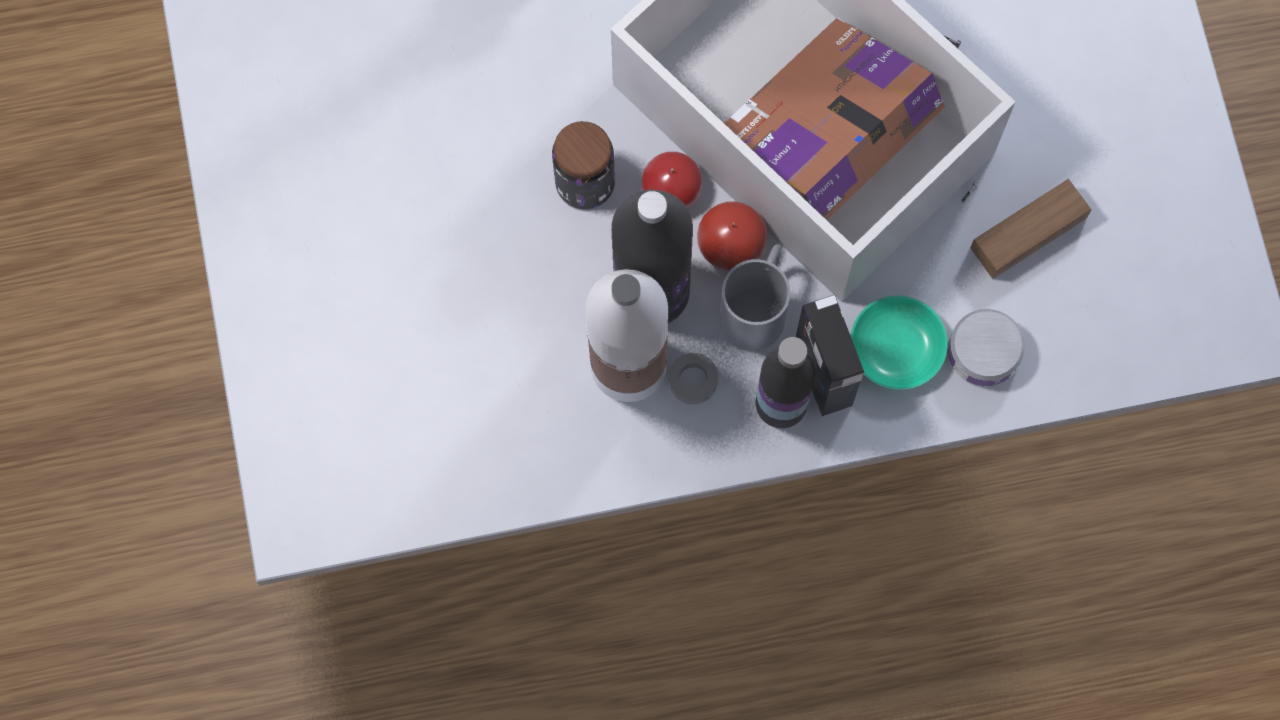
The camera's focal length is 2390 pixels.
In this picture, how far from the camera is the jar located at 583,165 (meters)? Round it. 2.7
How far is the spot at pixel 559,674 from where the picture was taken (meters)? Round it. 3.3
please estimate depth for the can located at 986,347
Report lengths in meters. Round it. 2.7
Estimate the true distance between the jar located at 583,165 and the bottle located at 627,334. Report lengths in meters. Round it. 0.3
Depth to the spot at pixel 697,76, please. Report lengths in meters. Round it. 2.9
